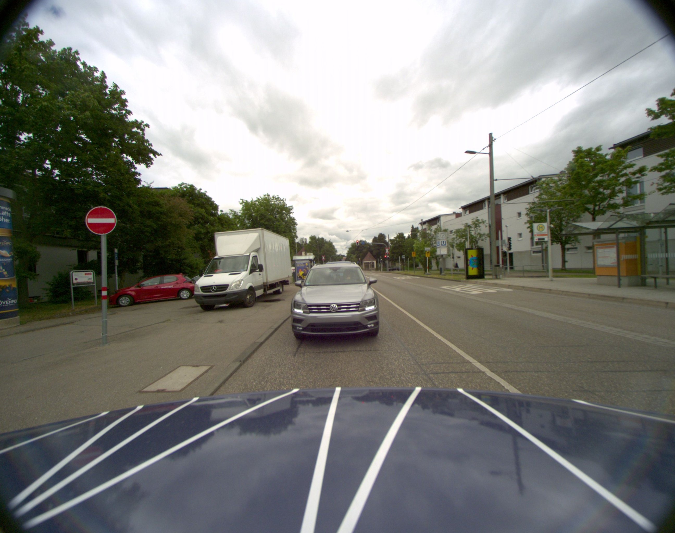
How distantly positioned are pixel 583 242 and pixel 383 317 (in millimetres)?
29133

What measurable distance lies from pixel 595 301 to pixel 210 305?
13487 mm

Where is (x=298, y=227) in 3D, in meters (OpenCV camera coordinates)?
(-9.03, -9.20, 52.82)

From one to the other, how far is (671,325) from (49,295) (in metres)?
28.1

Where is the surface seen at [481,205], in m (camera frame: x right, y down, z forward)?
(22.06, -9.88, 36.74)

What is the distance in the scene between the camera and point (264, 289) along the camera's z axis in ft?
40.4

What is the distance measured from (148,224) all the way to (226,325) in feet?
39.7

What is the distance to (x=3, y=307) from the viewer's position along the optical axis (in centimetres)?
691

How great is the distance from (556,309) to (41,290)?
26.6 meters

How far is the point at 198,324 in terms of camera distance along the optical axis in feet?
23.5

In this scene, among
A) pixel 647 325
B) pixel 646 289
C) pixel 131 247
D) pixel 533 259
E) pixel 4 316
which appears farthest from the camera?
pixel 533 259

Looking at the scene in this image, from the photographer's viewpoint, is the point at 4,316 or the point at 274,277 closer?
the point at 4,316

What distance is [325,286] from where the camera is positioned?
685cm

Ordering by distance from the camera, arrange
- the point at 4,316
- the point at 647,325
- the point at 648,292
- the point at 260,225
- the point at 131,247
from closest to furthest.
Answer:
1. the point at 647,325
2. the point at 4,316
3. the point at 648,292
4. the point at 131,247
5. the point at 260,225

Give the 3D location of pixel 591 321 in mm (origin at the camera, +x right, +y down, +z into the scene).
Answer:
(6623, 1381, 6222)

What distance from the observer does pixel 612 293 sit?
28.9 feet

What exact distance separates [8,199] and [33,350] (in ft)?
17.1

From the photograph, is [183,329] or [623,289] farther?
[623,289]

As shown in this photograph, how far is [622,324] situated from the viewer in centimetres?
577

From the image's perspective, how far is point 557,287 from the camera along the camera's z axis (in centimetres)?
1104

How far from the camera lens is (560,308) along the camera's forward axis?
7781mm

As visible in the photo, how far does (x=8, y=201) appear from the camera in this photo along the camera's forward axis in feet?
23.4

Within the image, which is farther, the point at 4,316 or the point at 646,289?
the point at 646,289
